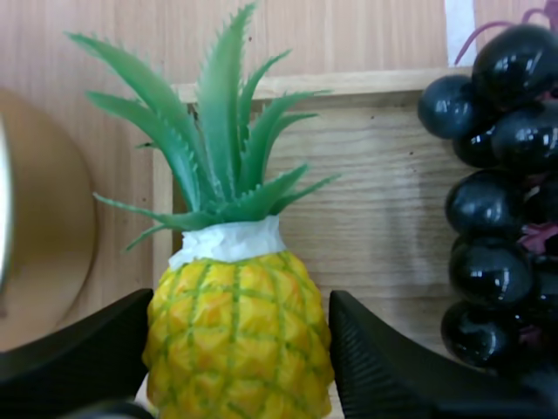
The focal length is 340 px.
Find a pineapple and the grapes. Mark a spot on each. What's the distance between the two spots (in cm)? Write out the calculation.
Pineapple: at (236, 350), depth ≈ 8.2 cm
Grapes: at (497, 219), depth ≈ 9.9 cm
Offset in the image plane ≈ 8.1 cm
Depth offset = 9.9 − 8.2 = 1.7 cm
Total distance = √(offset in the image plane² + depth offset²) = √(8.1² + 1.7²) = 8.3 cm
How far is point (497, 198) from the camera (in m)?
0.100
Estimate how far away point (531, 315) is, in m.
0.098
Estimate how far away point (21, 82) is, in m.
0.171
